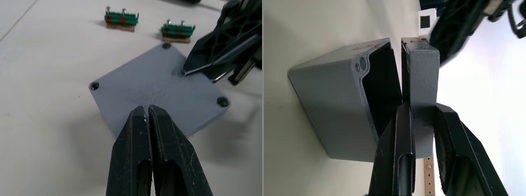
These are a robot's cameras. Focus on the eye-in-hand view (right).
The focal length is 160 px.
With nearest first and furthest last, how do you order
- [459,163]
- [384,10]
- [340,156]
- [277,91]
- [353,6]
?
[459,163], [277,91], [340,156], [353,6], [384,10]

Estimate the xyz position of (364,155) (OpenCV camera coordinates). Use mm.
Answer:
(-20, 39, 105)

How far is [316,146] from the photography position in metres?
0.105

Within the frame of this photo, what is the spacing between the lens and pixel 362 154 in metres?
0.104

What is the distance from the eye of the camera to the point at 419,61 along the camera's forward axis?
0.261 feet

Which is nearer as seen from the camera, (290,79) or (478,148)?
(478,148)

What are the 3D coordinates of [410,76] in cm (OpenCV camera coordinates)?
(0.8, -1.0, 8.3)

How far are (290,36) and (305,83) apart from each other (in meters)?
0.027

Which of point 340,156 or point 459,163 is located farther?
point 340,156

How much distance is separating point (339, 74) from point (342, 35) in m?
0.073

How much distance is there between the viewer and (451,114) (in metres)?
0.076

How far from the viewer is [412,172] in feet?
0.204

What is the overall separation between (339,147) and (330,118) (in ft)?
0.075

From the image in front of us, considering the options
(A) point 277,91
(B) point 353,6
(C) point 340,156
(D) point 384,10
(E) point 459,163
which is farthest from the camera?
(D) point 384,10

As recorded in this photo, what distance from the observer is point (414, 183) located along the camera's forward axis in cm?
6.7

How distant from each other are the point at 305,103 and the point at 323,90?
1.7cm

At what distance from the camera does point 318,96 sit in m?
0.090

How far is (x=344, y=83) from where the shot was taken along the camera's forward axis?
0.275 ft

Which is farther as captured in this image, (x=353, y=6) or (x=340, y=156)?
(x=353, y=6)

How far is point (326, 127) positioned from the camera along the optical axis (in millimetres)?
100

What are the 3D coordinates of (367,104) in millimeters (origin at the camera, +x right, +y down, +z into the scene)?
(-15, 4, 90)

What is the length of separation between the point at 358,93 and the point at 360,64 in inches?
0.65

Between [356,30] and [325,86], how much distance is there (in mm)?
102
